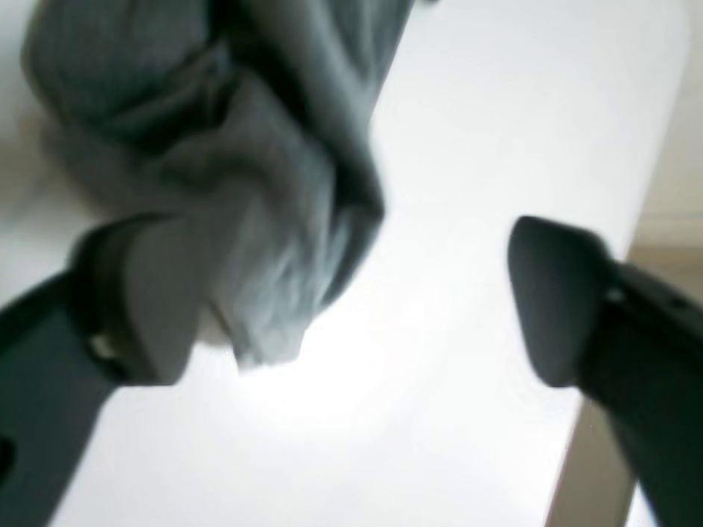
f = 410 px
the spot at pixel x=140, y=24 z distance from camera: 0.140 meters.
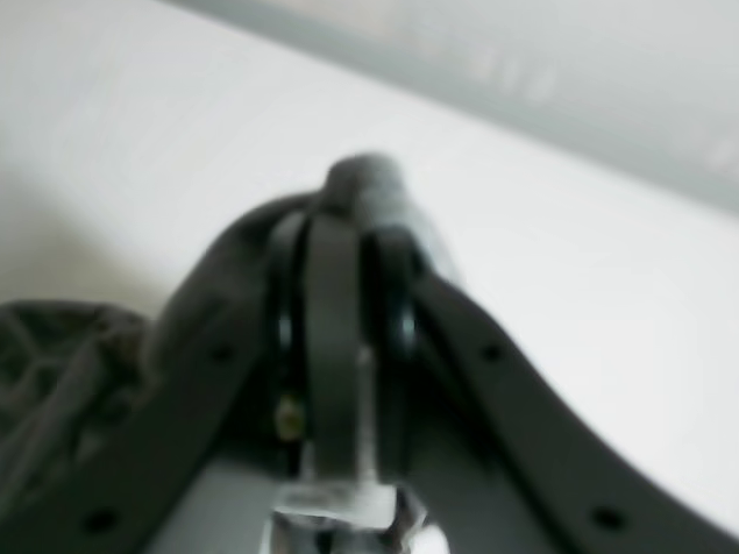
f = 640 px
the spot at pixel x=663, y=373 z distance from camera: 0.482 meters.
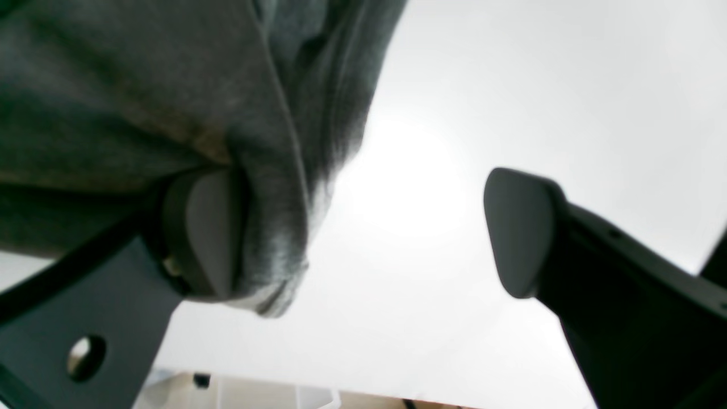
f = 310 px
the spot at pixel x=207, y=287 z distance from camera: 0.074 meters.
